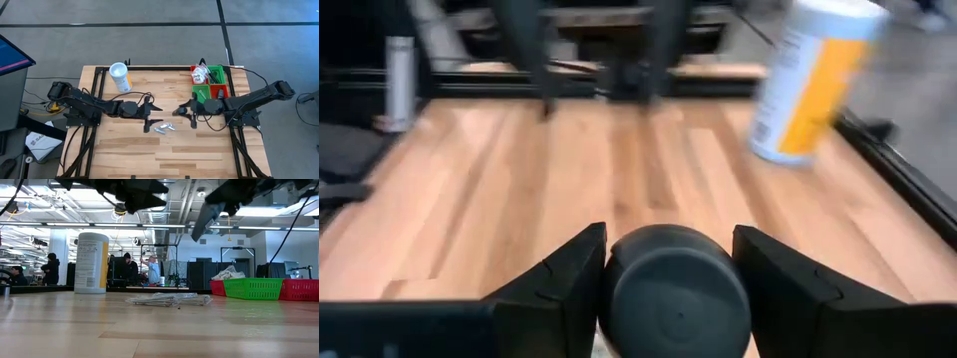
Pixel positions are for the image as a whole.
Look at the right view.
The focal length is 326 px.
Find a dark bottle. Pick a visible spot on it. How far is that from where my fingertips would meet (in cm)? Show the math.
Where the fingertips would meet: at (668, 236), depth: about 10.9 cm
Dark bottle: at (674, 284), depth: about 7.4 cm
Ahead = object depth - fingertip depth = 7.4 - 10.9 = -3.5 cm
Right of the fingertips: about -0.2 cm
Down from the fingertips: about 0.5 cm
Straight-line distance = sqrt(ahead^2 + right^2 + down^2) = sqrt((-3.5)^2 + (-0.2)^2 + 0.5^2) = 3.5 cm
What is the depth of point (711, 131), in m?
0.556
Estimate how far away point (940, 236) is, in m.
0.399
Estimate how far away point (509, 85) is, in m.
0.604
